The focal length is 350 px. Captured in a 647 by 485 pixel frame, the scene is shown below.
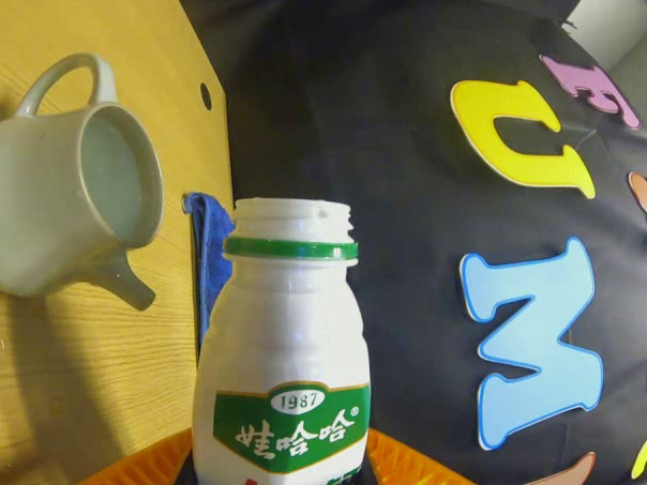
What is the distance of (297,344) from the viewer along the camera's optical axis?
7.8 cm

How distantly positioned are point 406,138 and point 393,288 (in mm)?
287

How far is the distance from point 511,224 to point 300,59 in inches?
19.07

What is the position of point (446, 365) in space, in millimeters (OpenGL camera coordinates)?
(190, -201, -463)

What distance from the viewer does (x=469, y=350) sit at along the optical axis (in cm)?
46.7

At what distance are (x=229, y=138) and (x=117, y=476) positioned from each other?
0.583m

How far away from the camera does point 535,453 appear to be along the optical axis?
0.416 metres

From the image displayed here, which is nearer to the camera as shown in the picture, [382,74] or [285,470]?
[285,470]

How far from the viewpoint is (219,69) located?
533 millimetres

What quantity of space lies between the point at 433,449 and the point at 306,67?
75.8 cm

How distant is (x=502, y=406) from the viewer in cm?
44.2

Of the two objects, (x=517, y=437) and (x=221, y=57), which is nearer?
(x=517, y=437)

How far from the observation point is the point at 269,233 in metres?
0.084

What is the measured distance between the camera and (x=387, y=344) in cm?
47.5

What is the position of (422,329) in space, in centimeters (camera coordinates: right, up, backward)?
(14.9, -14.0, -47.9)

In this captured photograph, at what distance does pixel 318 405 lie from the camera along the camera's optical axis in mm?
73

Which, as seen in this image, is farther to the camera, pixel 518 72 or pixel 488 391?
pixel 518 72
